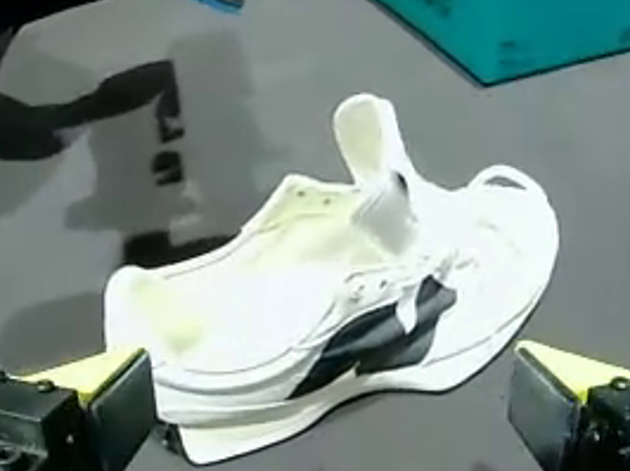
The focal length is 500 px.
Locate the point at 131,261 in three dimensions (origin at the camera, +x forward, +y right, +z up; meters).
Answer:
(0.387, -0.148, -0.023)

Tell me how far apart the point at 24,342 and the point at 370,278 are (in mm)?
282

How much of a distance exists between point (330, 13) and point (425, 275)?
55.9 cm

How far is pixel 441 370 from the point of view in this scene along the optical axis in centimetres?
28.2

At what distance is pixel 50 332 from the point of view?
343mm

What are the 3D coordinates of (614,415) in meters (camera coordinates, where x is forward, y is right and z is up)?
(0.072, 0.051, -0.033)

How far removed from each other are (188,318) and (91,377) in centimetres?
15.8

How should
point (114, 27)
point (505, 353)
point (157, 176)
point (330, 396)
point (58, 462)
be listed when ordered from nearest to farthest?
point (58, 462)
point (330, 396)
point (505, 353)
point (157, 176)
point (114, 27)

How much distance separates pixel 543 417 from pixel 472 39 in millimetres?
491

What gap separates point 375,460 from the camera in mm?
268

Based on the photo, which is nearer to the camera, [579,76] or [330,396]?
[330,396]

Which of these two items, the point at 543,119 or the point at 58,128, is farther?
the point at 58,128

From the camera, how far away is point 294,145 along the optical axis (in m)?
0.473

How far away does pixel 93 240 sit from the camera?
1.333 feet

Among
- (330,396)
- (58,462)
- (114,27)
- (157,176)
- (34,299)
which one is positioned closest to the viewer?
(58,462)

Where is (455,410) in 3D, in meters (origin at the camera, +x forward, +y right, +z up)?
(0.283, 0.083, -0.108)

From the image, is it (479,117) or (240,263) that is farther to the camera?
(479,117)

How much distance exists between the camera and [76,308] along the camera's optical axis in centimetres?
35.8

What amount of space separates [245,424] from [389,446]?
0.274 feet

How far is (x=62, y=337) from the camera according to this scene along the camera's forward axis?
340 mm

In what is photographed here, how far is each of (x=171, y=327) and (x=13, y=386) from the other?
16.2 centimetres

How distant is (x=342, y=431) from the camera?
0.282m

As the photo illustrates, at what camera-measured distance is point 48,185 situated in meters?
0.464
